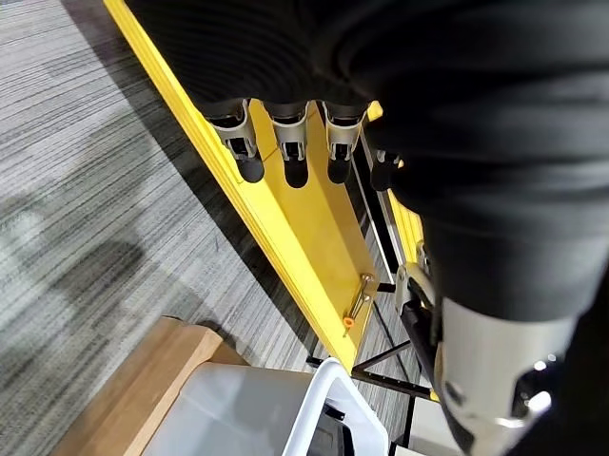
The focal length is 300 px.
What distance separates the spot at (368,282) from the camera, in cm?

108.9 centimeters

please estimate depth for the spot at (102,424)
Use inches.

20.2 inches

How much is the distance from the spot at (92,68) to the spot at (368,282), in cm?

93.8 centimeters

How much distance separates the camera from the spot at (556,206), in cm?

4.9 centimeters

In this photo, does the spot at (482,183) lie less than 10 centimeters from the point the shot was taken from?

yes

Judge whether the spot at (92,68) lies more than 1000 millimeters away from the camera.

no

